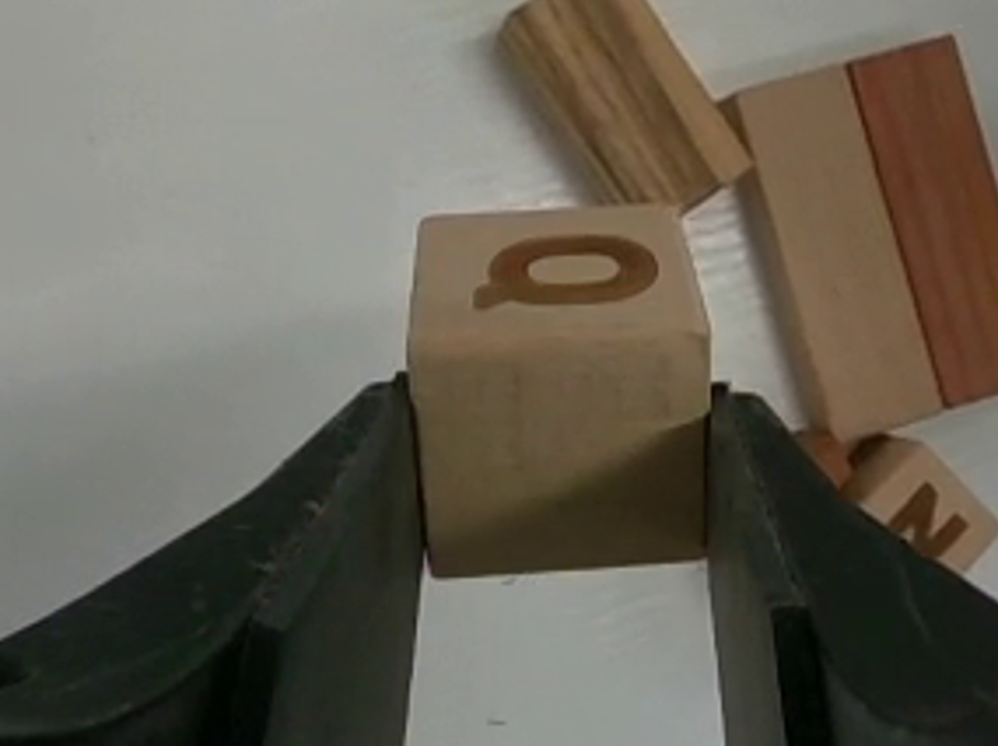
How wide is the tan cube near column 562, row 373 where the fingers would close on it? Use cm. roughly 2.9 cm
